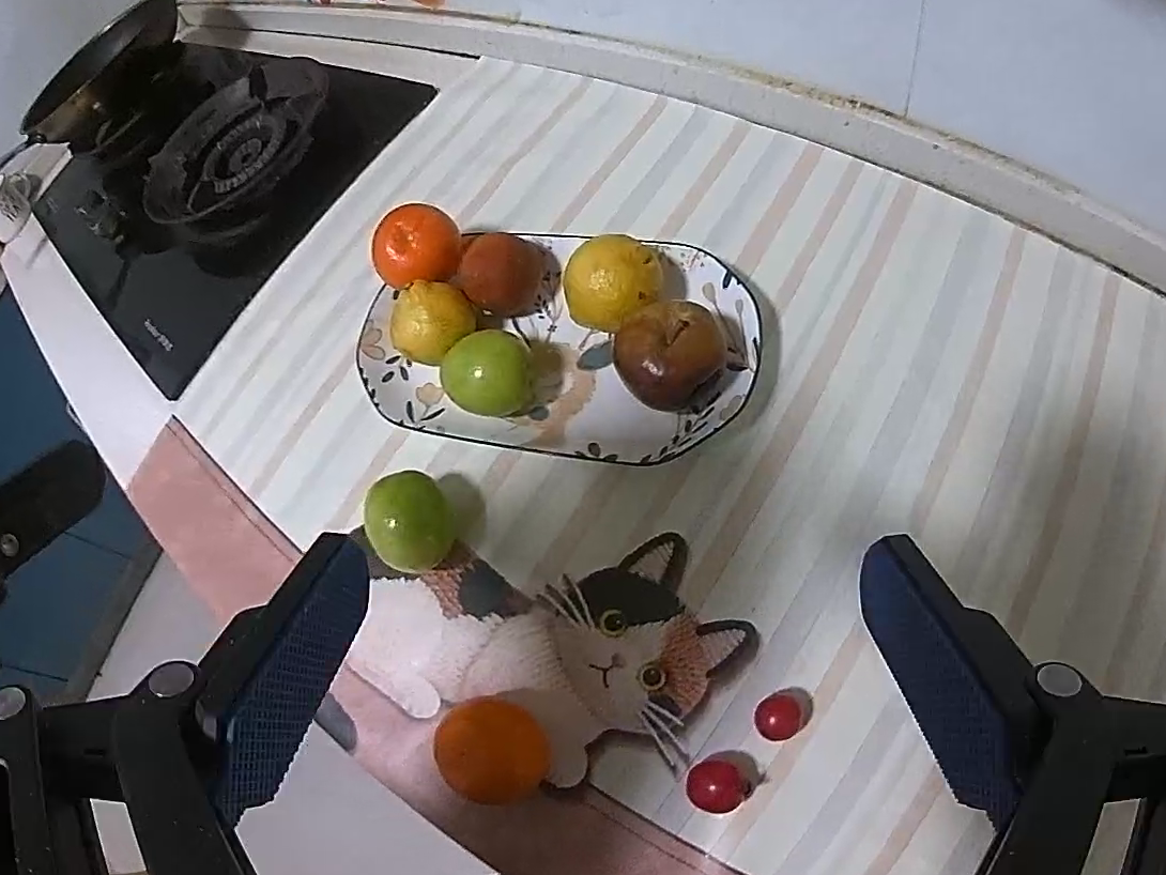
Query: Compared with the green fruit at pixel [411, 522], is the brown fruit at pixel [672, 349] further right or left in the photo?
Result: right
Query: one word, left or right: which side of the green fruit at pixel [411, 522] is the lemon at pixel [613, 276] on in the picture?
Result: right
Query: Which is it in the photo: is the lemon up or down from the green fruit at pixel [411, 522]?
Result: up
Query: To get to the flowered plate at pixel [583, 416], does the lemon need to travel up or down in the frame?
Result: down
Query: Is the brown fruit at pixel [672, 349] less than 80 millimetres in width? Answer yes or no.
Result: Yes
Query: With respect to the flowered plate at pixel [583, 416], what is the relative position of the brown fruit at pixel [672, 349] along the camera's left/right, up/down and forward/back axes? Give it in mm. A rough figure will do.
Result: right: 51 / up: 41 / back: 50
